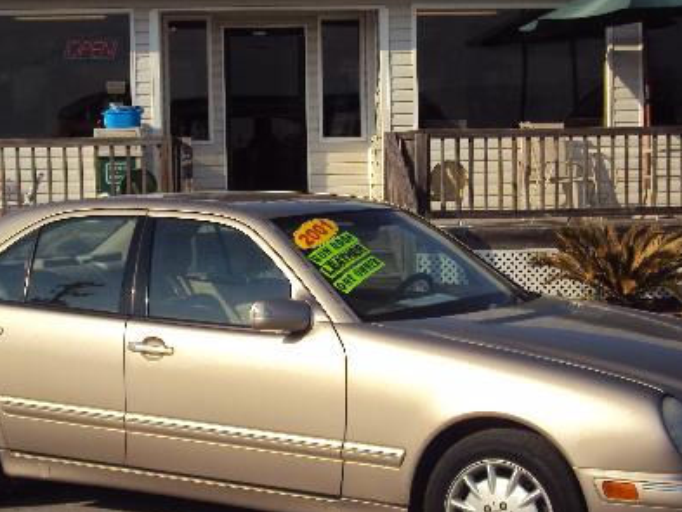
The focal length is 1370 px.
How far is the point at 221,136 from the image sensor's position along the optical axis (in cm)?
1573

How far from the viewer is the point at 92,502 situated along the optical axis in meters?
6.67

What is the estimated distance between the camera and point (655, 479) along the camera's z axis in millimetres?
4766

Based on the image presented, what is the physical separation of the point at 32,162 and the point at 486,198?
4.24 meters

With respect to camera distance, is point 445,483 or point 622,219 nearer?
point 445,483

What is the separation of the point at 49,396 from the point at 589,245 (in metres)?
6.44

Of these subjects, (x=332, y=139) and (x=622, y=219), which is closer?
(x=622, y=219)

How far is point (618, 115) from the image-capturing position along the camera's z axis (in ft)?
50.9

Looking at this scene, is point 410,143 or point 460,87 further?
point 460,87

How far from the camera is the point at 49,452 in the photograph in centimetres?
617

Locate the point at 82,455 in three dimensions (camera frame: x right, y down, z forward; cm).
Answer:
(-115, 89, 608)

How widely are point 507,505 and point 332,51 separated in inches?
446

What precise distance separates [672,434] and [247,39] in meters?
11.6

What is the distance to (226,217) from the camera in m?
5.98

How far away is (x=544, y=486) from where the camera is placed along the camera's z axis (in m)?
4.94

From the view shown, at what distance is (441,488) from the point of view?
5132mm

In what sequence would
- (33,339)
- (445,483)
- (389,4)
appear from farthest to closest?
(389,4)
(33,339)
(445,483)

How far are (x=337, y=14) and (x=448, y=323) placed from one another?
10549 mm

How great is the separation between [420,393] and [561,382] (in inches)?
21.4

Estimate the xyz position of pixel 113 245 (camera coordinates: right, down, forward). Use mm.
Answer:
(-1034, -47, 6216)

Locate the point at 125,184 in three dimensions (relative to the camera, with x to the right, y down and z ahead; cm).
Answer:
(-205, -68, 1303)

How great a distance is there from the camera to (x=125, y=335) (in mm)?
5929

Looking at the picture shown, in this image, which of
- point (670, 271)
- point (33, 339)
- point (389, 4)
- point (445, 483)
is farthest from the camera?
point (389, 4)
